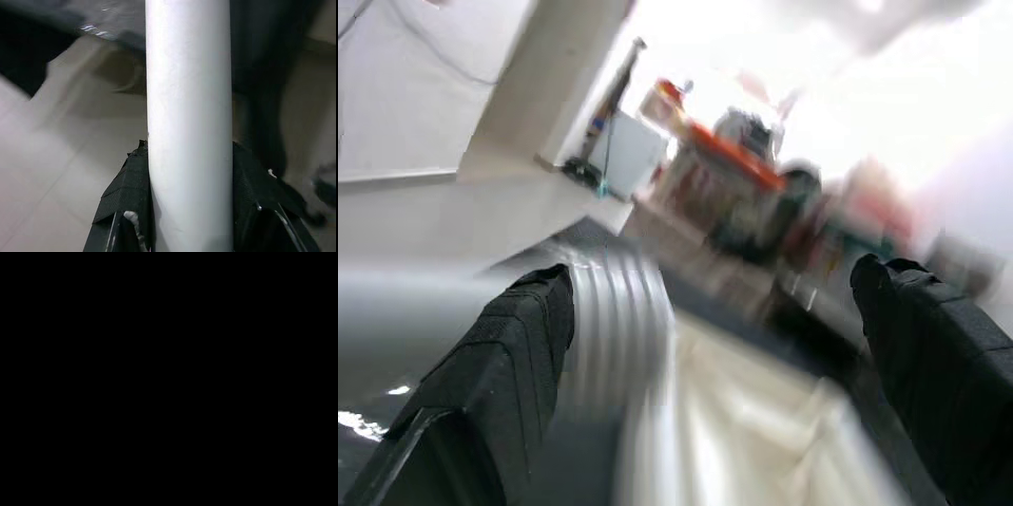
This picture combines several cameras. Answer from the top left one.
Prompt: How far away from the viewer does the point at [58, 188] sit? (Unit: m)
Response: 0.890 m

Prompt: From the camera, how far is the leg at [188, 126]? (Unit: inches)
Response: 2.7 in

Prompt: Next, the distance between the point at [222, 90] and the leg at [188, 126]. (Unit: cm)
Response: 1.7 cm

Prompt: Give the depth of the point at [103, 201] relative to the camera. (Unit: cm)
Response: 6.5 cm

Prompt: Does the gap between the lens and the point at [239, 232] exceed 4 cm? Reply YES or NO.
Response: YES

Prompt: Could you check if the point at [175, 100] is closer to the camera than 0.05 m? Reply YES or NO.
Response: NO

